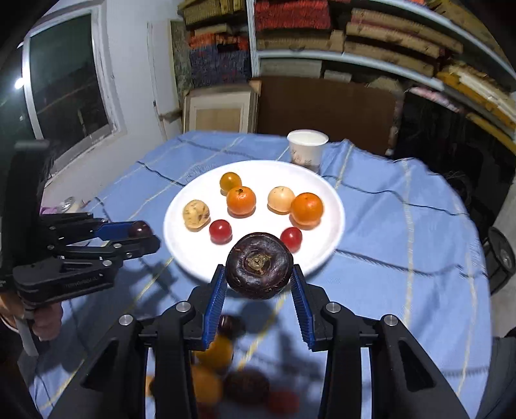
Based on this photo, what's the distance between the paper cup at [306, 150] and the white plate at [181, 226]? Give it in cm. 24.3
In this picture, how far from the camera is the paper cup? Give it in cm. 32.5
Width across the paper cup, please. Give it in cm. 6.3
